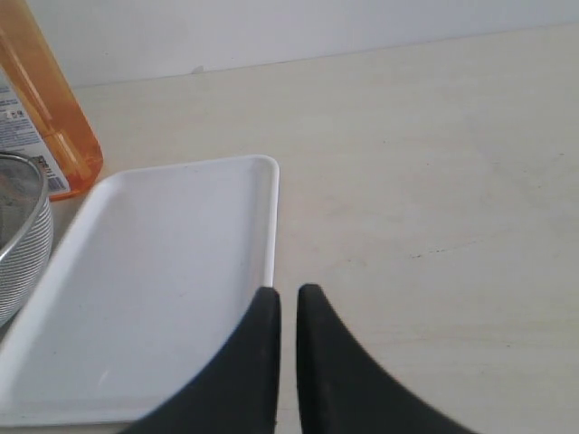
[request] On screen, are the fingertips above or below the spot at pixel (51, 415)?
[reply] The fingertips appear above the spot at pixel (51, 415) in the image.
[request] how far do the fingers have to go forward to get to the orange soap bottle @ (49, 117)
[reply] Around 327 mm to go.
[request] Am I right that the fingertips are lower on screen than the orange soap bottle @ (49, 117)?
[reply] Yes.
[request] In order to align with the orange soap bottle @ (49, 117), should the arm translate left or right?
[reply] Left.
